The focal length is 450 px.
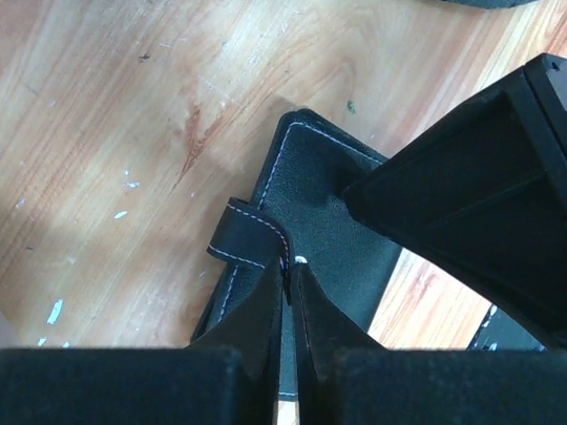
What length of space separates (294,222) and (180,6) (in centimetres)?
8.4

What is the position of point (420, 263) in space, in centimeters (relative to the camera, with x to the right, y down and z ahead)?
(6.9, 2.6, 22.8)

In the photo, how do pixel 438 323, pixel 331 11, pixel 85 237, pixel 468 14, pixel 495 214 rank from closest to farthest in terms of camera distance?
1. pixel 495 214
2. pixel 85 237
3. pixel 331 11
4. pixel 468 14
5. pixel 438 323

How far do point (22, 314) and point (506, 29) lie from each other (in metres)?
0.239

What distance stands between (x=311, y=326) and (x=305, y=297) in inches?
0.71

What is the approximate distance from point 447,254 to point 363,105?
0.078 m

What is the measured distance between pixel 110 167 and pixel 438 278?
171mm

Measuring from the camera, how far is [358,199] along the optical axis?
6.42 inches

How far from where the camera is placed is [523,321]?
4.61 inches

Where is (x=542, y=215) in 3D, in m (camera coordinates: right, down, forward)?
(0.065, 0.001, 0.112)

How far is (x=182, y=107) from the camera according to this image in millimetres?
154

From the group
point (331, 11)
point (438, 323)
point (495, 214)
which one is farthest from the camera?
point (438, 323)

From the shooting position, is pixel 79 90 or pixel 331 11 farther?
pixel 331 11

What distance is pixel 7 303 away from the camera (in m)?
0.143

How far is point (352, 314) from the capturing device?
194 millimetres

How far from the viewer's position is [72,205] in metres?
0.145

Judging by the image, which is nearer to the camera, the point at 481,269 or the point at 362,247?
the point at 481,269

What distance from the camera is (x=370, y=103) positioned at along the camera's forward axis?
0.189 m

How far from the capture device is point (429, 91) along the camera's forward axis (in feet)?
0.667

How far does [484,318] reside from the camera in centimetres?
26.6

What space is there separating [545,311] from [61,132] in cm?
14.7

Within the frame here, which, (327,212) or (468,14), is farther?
(468,14)

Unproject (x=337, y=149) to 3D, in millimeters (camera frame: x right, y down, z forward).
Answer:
(21, -24, 174)
